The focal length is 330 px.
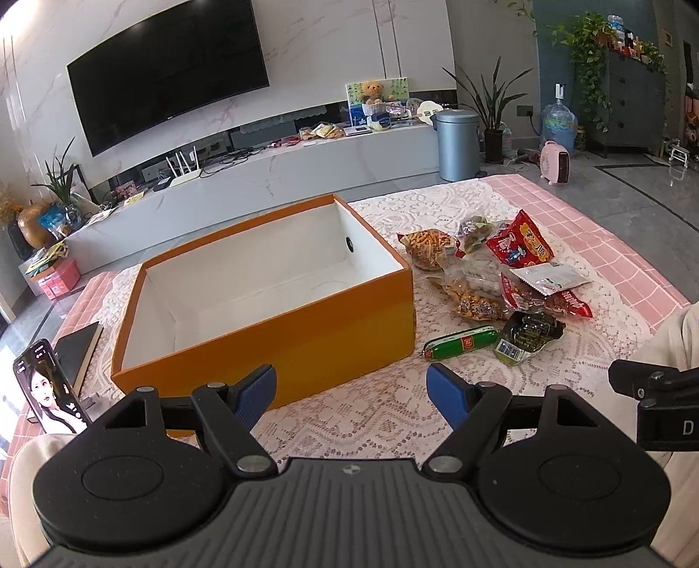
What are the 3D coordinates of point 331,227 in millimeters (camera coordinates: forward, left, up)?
(462, 28, 94)

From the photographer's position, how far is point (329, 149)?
1.668 m

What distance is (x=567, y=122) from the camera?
68.06 inches

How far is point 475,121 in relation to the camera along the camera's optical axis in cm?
149.3

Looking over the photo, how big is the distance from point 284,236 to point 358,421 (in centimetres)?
27.1

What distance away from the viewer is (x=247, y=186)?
5.566ft

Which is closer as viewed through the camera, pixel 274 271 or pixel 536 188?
pixel 274 271

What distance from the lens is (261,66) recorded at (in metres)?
1.425

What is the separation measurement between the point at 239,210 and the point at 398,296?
1697 mm

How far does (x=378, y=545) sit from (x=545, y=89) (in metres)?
2.830

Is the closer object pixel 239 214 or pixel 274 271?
pixel 274 271

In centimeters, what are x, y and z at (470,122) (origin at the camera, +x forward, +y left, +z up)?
(148.9, -63.5, 90.7)

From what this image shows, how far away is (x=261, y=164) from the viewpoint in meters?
1.637

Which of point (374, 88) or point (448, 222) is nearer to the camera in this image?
point (448, 222)

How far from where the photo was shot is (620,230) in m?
1.147

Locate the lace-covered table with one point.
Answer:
[376, 415]

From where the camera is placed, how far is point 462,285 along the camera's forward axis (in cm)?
37.2

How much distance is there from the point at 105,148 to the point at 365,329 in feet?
6.916

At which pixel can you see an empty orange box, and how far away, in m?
[271, 323], 0.260 m
